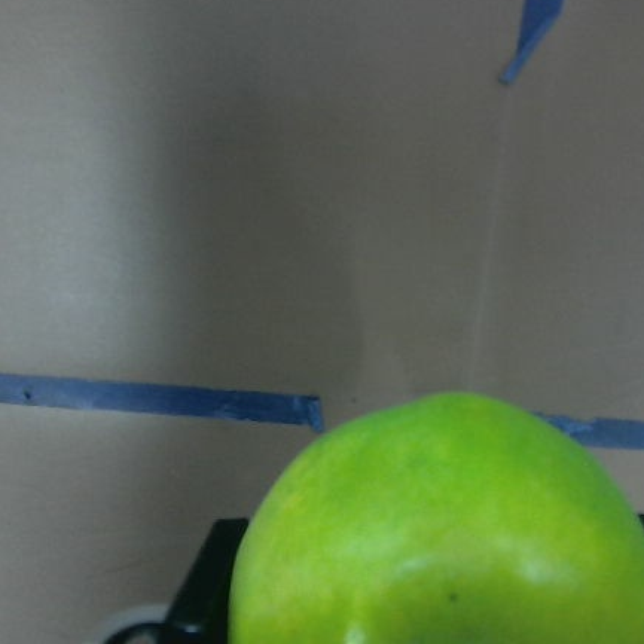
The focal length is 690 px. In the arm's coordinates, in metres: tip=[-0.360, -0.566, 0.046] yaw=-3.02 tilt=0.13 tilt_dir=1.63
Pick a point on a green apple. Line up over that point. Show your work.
Green apple: pixel (443, 518)
Spot straight below the gripper: (426, 439)
Gap right in the image: about -0.001 m
Gap up in the image: about 0.028 m, ignoring height (the point only appears below the landing spot because of the viewpoint)
Image right, in the arm's axes = (cos(yaw), sin(yaw)) = (cos(-3.02), sin(-3.02)) = (-0.993, -0.121)
Image up, in the arm's axes = (-sin(yaw), cos(yaw)) = (0.121, -0.993)
Move = gap right * image right + gap up * image up = -0.001 * (-0.993, -0.121) + 0.028 * (0.121, -0.993) = (0.004, -0.028) m
Target = tip + move = (-0.360, -0.566) + (0.004, -0.028) = (-0.356, -0.594) m
Distance to move = sqrt(0.004^2 + (-0.028)^2) = 0.028 m
Lined up to begin with (within 0.02 m)? 0.028 >= 0.02, so no
